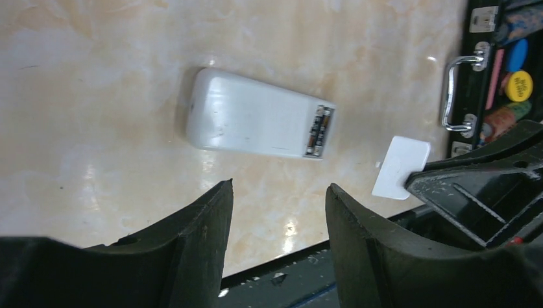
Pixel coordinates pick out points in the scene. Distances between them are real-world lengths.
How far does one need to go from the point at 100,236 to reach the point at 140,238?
0.134 metres

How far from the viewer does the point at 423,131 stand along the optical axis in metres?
0.382

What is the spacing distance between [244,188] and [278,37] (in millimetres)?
125

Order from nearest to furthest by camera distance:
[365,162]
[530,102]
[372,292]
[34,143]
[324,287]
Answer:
[372,292], [34,143], [365,162], [324,287], [530,102]

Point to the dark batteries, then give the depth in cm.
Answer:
(319, 131), 24.8 cm

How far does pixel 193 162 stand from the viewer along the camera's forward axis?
0.206 meters

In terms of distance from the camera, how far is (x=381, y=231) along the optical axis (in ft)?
0.292

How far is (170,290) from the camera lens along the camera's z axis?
0.063 m

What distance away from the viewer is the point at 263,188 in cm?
25.0

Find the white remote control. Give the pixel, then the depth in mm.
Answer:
(257, 115), 204 mm

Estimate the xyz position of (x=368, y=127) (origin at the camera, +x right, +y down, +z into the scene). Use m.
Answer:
(0.109, -0.030, 0.311)

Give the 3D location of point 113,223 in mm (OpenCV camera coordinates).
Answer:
(-105, 46, 187)

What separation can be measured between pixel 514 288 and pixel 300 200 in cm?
25.0

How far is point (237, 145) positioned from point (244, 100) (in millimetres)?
32

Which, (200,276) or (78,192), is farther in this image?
(78,192)

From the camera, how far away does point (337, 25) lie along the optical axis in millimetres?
244

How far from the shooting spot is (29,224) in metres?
0.161

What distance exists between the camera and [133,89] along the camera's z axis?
170mm

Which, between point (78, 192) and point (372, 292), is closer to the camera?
point (372, 292)
